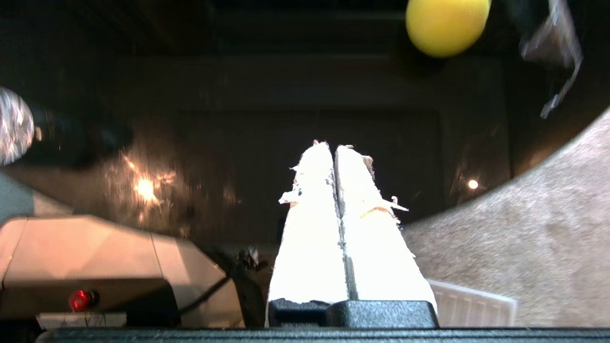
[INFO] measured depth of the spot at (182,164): 286 millimetres.
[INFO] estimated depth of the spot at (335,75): 298 millimetres.
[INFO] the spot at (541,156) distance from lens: 288 millimetres.
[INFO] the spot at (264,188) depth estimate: 282 millimetres.
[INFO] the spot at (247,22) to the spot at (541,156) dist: 314 millimetres.
